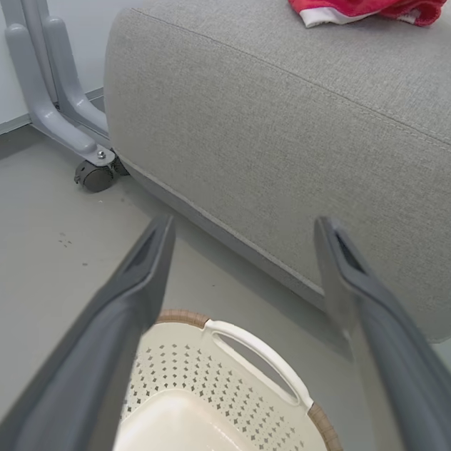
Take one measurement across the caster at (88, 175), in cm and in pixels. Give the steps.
Physical size ~ 6.2 cm
Edges: (75, 172), (110, 182)
Size in the image = sqrt((110 - 75)**2 + (182 - 172)**2) = 36 px
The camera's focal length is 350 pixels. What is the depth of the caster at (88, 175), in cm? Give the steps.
Distance from the camera = focal length * physical size / size in the image = 350 * 6.2 / 36 = 60.3 cm
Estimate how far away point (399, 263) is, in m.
0.327
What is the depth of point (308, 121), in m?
0.326
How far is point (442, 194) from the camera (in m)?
0.289
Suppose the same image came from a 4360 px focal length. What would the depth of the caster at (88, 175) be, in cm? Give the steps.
Distance from the camera = focal length * physical size / size in the image = 4360 * 6.2 / 36 = 750.9 cm
